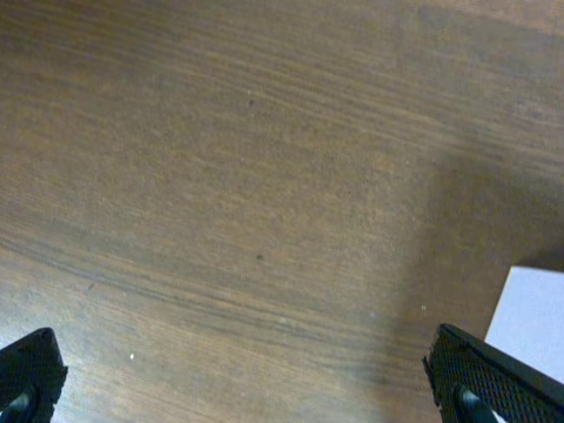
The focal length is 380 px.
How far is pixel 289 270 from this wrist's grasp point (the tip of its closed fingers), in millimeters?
182

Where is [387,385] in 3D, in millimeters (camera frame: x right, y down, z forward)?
(73, 122, 273)

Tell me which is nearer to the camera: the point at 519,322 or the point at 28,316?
the point at 519,322

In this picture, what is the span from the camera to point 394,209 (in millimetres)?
281

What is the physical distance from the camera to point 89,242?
10.80 inches

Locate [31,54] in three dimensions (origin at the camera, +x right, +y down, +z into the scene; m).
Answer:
(-0.198, -0.124, 0.282)

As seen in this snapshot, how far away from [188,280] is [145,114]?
0.423 feet

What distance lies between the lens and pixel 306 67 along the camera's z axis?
0.286 meters

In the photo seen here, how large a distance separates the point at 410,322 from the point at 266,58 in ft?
0.718

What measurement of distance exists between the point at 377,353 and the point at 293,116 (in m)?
0.180

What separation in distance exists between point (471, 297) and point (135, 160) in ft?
0.859

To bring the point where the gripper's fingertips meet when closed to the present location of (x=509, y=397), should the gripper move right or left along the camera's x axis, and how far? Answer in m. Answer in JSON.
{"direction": "right", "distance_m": 0.050}

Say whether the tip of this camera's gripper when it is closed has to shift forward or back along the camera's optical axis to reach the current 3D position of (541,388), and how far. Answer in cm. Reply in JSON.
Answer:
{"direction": "back", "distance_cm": 2.8}

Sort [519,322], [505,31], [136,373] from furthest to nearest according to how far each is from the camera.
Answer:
1. [505,31]
2. [136,373]
3. [519,322]

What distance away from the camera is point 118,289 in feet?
0.894

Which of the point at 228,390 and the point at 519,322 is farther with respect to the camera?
the point at 228,390

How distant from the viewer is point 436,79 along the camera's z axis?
0.945 ft

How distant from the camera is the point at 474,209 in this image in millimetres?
282

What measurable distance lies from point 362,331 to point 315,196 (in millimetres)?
101

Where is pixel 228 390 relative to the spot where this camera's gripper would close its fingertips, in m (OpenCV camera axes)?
(-0.029, 0.095, 0.175)

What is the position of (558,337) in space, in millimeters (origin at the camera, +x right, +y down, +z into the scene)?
(146, 67, 214)

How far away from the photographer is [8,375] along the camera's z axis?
70 mm

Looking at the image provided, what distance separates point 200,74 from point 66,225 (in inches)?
6.01

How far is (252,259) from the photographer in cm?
27.6

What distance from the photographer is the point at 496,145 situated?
28.5 centimetres

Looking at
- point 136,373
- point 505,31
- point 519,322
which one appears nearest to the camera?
point 519,322
